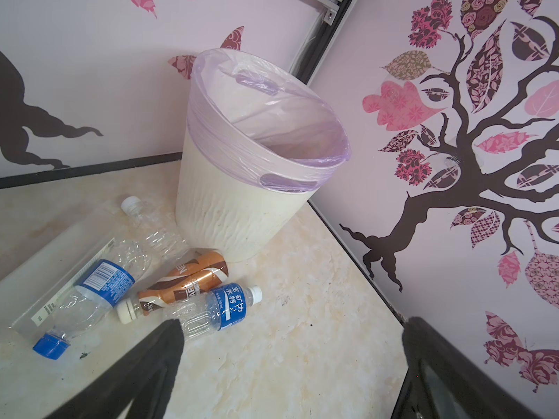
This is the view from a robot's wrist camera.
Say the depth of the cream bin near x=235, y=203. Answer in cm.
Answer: 35.0 centimeters.
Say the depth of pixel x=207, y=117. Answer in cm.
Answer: 28.4 centimeters.
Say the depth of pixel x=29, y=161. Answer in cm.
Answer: 43.8 centimeters.
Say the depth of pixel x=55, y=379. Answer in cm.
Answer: 31.9 centimeters.
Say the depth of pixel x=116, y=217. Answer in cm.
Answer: 45.7 centimeters.
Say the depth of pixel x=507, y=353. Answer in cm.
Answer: 53.8 centimeters.
